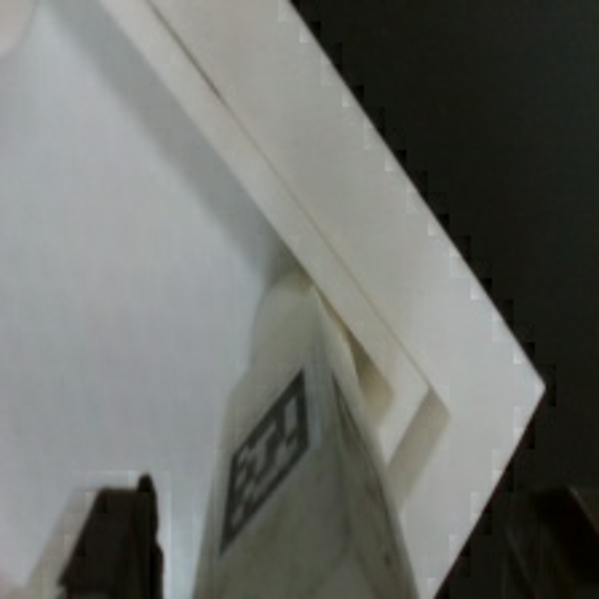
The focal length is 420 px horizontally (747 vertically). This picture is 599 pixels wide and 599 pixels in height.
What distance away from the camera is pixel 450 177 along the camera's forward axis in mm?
135

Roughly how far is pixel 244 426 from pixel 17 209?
0.301 ft

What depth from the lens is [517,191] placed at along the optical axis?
13.7 cm

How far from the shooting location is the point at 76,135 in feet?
0.42

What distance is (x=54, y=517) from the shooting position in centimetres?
14.8

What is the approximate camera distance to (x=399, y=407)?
11.7 cm

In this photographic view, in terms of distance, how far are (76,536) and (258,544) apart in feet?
0.10

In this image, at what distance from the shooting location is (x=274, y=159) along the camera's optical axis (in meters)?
0.11

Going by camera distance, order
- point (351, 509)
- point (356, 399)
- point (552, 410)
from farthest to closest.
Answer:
point (552, 410), point (356, 399), point (351, 509)

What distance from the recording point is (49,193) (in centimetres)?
12.9

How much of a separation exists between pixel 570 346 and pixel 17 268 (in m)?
0.18

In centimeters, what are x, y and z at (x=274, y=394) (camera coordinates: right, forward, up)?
(-0.6, 8.9, -1.2)

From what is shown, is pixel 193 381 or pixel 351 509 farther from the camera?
pixel 193 381

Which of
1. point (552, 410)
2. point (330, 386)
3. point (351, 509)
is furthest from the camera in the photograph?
point (552, 410)

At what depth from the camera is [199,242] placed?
13.4 centimetres

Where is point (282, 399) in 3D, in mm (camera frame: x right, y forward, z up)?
(-5, 91, -13)

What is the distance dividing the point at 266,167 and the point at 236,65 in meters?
0.01

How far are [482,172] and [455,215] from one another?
1.1cm

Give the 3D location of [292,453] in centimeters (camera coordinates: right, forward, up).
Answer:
(-0.2, 7.7, -1.6)

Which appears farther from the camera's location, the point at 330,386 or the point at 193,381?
the point at 193,381

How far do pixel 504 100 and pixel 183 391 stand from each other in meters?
0.12

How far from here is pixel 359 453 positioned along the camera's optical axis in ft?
0.26
